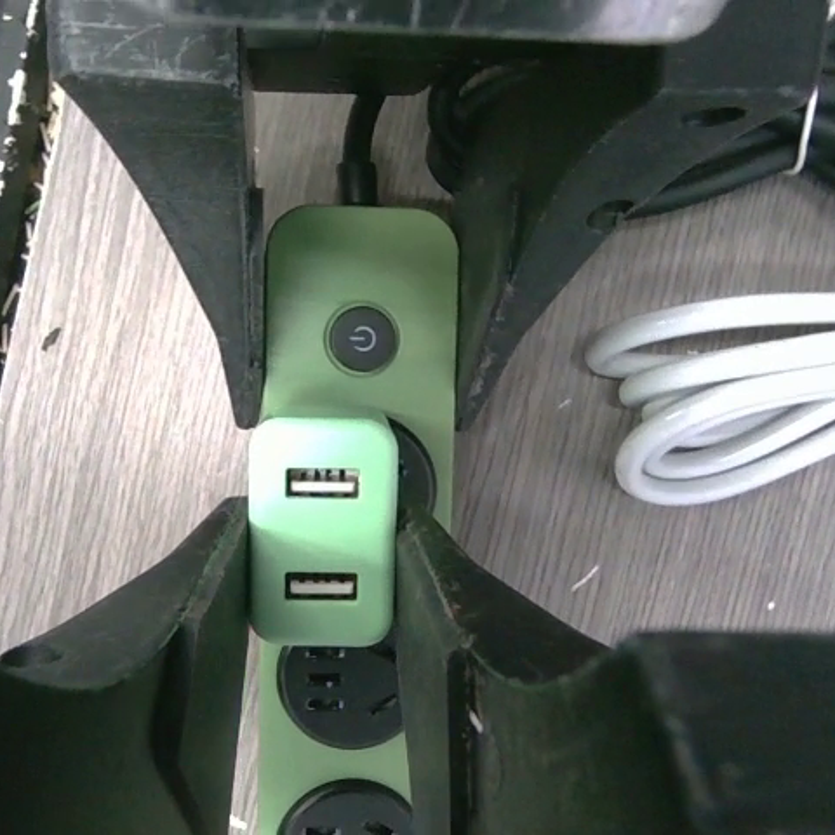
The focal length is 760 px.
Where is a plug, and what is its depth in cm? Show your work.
Location: (320, 531)
Endpoints: (323, 418), (323, 646)
Span in pixels = 646 - 418 = 228 px
Real span ≈ 3.9 cm
Distance = focal length × real span / span in pixels = 760 × 3.9 / 228 = 13.0 cm
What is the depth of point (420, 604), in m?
0.105
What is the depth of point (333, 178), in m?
0.209
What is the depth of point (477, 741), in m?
0.063
